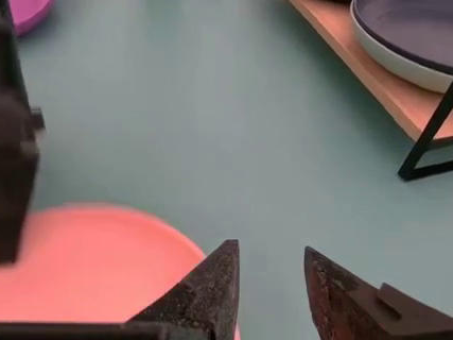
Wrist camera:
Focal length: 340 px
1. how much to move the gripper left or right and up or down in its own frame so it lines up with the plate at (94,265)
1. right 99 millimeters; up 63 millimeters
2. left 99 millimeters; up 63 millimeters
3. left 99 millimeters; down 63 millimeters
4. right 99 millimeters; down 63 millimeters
3
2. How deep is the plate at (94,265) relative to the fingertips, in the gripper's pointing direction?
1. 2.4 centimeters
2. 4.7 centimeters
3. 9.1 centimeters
3
